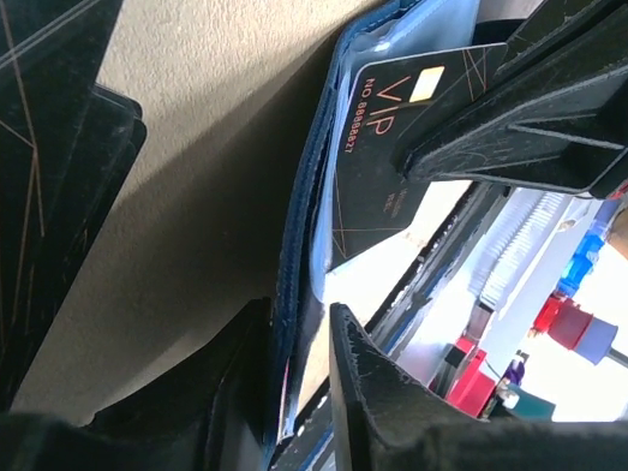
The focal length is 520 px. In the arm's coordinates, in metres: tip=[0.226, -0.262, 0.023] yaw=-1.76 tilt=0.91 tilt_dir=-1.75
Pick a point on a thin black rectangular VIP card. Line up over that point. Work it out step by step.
Thin black rectangular VIP card: pixel (414, 89)
Going straight down, the gripper lands at: (253, 279)
Offset right in the image ≈ 0.054 m
Offset up in the image ≈ 0.045 m
Image right, in the arm's axes = (cos(yaw), sin(yaw)) = (cos(-1.76), sin(-1.76)) = (-0.188, -0.982)
Image up, in the arm's axes = (-sin(yaw), cos(yaw)) = (0.982, -0.188)
Move = offset right × image right + offset up × image up = 0.054 × (-0.188, -0.982) + 0.045 × (0.982, -0.188) = (0.034, -0.061) m
New position = tip + move = (0.226, -0.262) + (0.034, -0.061) = (0.260, -0.323) m
Distance to move = √(0.034² + (-0.061)²) = 0.070 m
Already lined up (within 0.02 m)? 0.070 ≥ 0.02, so no
